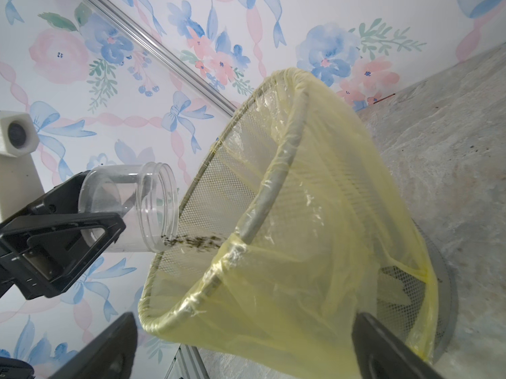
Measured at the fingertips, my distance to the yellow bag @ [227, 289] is 3cm.
